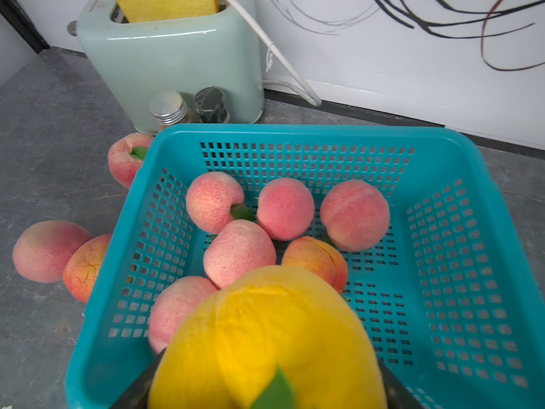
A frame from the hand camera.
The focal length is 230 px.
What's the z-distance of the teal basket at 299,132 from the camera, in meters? That's 0.254 m.
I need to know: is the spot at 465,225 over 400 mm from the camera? nope
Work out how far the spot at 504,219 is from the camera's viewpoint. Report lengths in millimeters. It's 205 mm away.
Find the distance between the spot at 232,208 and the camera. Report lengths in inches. The depth is 10.7 in.
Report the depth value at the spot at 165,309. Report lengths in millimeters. Looks like 209 mm.
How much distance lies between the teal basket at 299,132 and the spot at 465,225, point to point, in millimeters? Estimated: 186 mm.
